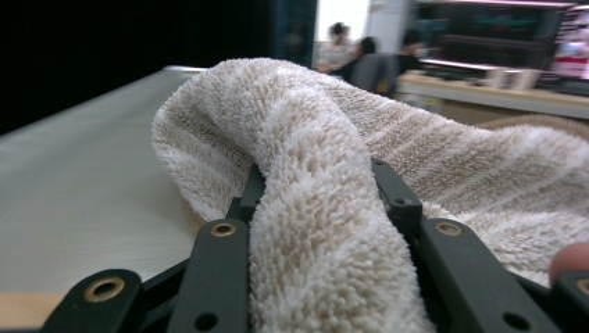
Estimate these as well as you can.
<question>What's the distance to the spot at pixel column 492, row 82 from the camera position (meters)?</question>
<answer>1.43 metres</answer>
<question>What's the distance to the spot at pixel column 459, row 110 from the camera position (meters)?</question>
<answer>1.41 metres</answer>
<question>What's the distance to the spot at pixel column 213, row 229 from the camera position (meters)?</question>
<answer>0.07 metres</answer>
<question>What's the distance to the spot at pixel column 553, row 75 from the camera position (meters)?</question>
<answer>1.51 metres</answer>
